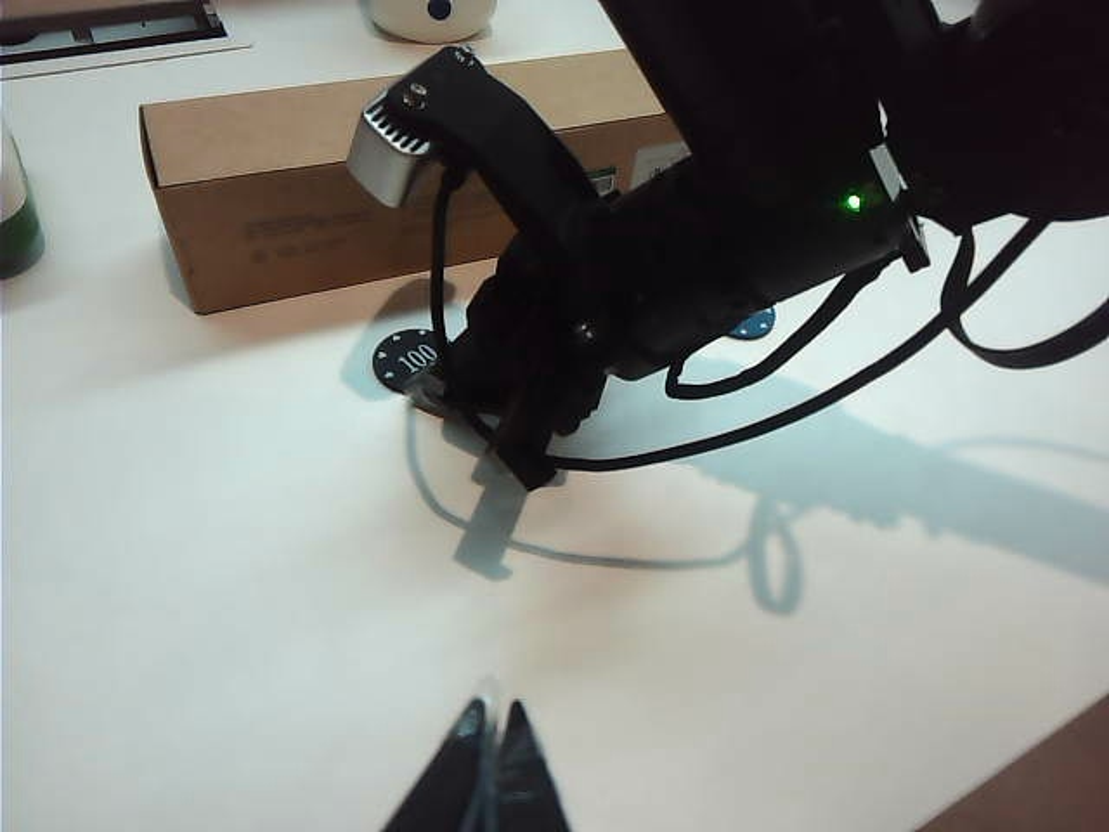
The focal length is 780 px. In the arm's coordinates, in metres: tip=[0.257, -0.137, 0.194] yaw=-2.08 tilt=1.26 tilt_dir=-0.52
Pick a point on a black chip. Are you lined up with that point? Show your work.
Black chip: at (406, 354)
Spot straight below the gripper: below the image
Offset right in the image ≈ -0.060 m
Offset up in the image ≈ 0.225 m
Image right, in the arm's axes = (cos(yaw), sin(yaw)) = (cos(-2.08), sin(-2.08)) = (-0.487, -0.873)
Image up, in the arm's axes = (-sin(yaw), cos(yaw)) = (0.873, -0.487)
Move = offset right × image right + offset up × image up = -0.060 × (-0.487, -0.873) + 0.225 × (0.873, -0.487) = (0.226, -0.057) m
Goal = tip + move = (0.257, -0.137) + (0.226, -0.057) = (0.483, -0.194) m
Distance to move = √(0.226² + (-0.057)²) = 0.233 m
Lined up (within 0.02 m)? 0.233 ≥ 0.02, so no
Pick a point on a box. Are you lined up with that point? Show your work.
Box: at (267, 217)
Spot straight below the gripper: below the image
Offset right in the image ≈ -0.119 m
Offset up in the image ≈ 0.252 m
Image right, in the arm's axes = (cos(yaw), sin(yaw)) = (cos(-2.08), sin(-2.08)) = (-0.487, -0.873)
Image up, in the arm's axes = (-sin(yaw), cos(yaw)) = (0.873, -0.487)
Move = offset right × image right + offset up × image up = -0.119 × (-0.487, -0.873) + 0.252 × (0.873, -0.487) = (0.278, -0.019) m
Goal = tip + move = (0.257, -0.137) + (0.278, -0.019) = (0.535, -0.156) m
Distance to move = √(0.278² + (-0.019)²) = 0.279 m
Lined up (within 0.02 m)? 0.279 ≥ 0.02, so no
